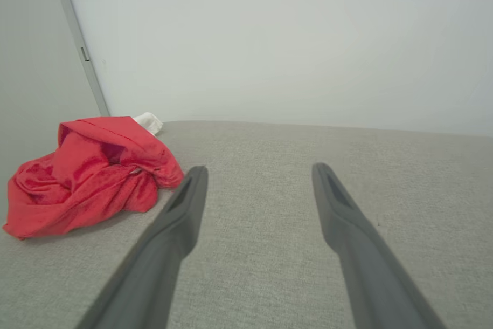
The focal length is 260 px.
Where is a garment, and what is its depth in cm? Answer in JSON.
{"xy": [101, 176], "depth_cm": 26.3}
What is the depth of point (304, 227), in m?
0.260
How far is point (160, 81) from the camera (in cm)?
70.5
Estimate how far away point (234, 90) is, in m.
0.680
